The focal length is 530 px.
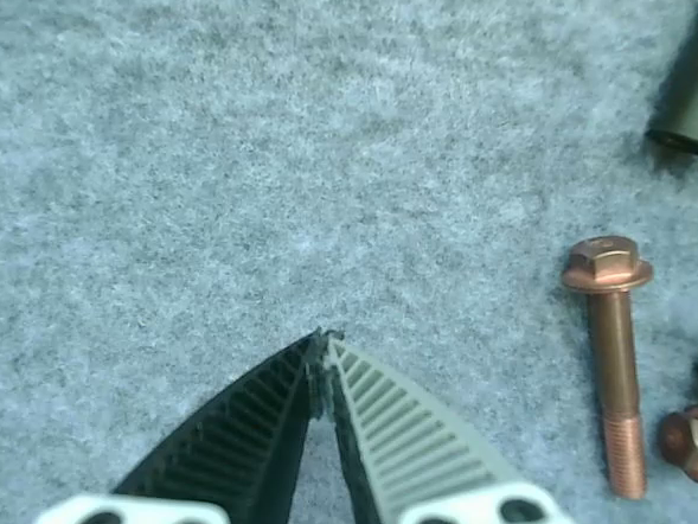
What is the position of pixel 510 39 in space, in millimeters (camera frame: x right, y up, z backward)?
(39, 54, -132)

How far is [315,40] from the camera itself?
13.4 centimetres

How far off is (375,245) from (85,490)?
116mm

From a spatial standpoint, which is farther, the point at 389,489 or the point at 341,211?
the point at 341,211

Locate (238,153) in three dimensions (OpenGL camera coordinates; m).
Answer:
(-0.029, 0.028, -0.140)

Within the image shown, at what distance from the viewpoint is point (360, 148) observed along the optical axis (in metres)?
0.139

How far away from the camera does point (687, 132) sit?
12.0cm

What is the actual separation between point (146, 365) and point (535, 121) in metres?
0.125

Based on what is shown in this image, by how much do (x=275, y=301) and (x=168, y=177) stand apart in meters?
0.044

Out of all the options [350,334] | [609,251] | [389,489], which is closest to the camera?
[389,489]

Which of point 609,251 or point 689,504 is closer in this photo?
point 609,251

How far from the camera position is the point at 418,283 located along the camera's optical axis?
0.475 feet

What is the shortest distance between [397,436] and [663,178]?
9.7 cm

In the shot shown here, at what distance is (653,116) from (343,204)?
0.077m

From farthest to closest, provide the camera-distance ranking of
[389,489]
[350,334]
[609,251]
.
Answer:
[350,334] → [609,251] → [389,489]

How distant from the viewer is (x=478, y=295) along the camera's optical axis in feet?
0.474

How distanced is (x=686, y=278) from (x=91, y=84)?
0.536 ft

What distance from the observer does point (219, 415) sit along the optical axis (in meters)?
0.102

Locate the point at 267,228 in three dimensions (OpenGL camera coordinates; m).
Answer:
(-0.022, 0.009, -0.144)

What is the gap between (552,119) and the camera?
13.5 centimetres

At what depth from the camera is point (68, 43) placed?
138 mm

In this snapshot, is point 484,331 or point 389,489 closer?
point 389,489

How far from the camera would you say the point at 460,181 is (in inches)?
5.47
